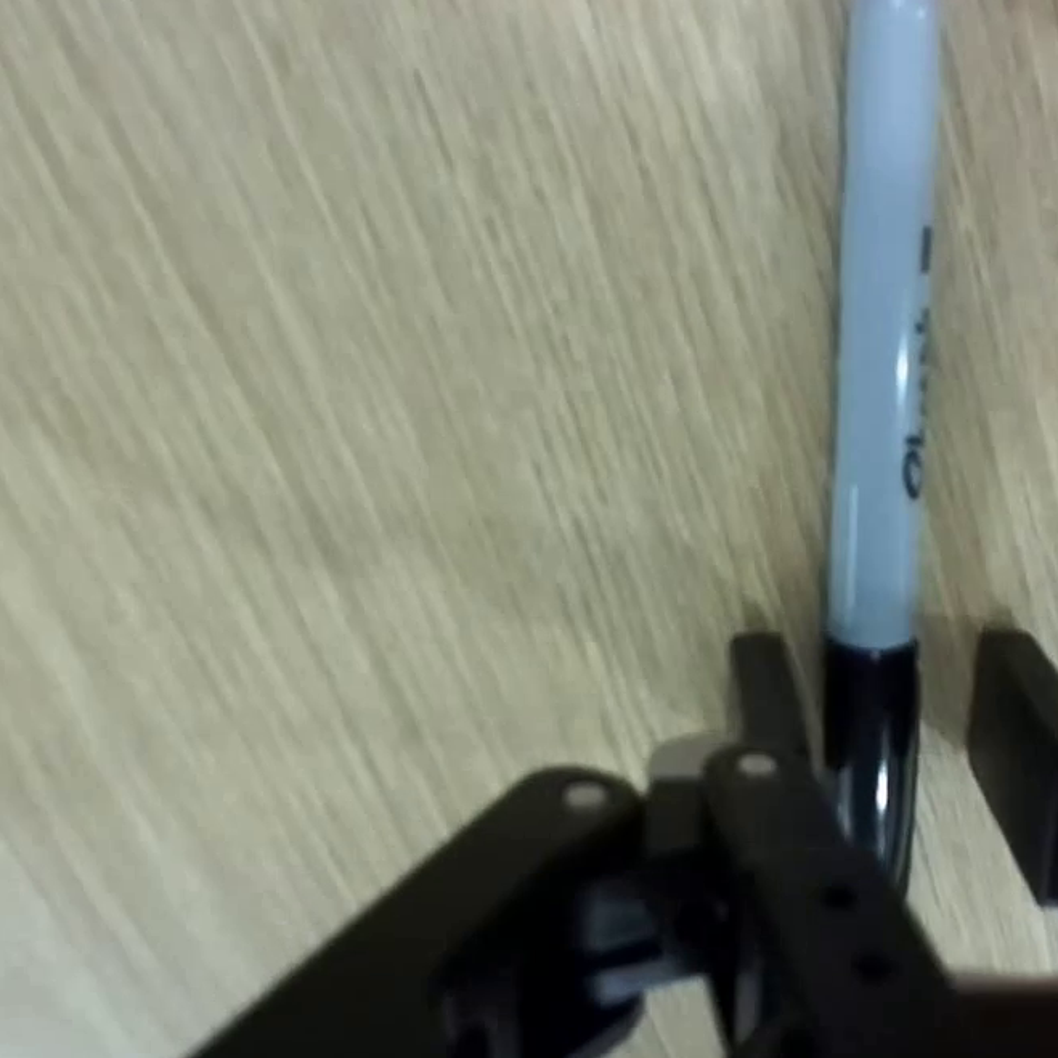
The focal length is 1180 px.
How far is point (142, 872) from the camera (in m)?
0.171
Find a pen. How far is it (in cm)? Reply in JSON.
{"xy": [869, 604], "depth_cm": 15.1}
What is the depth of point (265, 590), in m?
0.156
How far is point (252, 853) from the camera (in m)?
0.170
